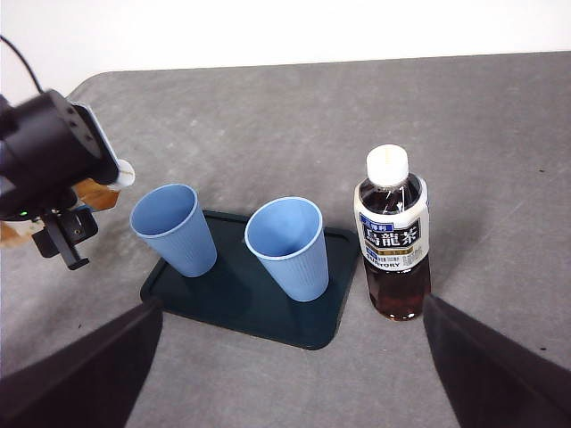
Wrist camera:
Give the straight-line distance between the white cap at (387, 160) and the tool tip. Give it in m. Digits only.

0.205

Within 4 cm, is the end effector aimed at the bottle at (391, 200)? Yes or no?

No

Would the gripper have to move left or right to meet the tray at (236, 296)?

left

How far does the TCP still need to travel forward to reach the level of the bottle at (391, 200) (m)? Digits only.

0.193

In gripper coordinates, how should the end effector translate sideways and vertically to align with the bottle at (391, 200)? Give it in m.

right by 0.077, down by 0.033

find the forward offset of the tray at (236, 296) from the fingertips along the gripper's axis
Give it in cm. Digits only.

32.2

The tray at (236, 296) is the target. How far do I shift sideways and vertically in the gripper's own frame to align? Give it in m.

left by 0.069, down by 0.204

